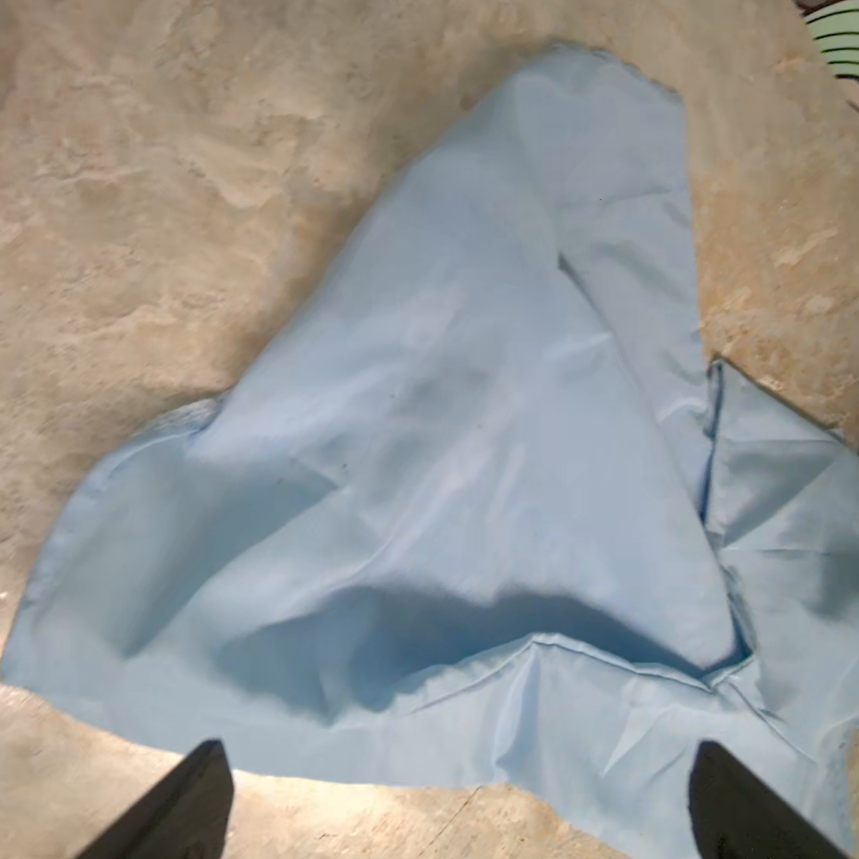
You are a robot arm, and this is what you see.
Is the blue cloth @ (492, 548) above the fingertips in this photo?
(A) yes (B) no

A

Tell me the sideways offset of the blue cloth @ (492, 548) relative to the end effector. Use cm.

Right by 2.0 cm.

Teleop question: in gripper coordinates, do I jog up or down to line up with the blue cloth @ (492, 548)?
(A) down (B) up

A

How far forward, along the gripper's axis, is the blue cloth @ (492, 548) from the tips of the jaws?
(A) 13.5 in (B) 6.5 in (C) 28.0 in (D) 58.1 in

B

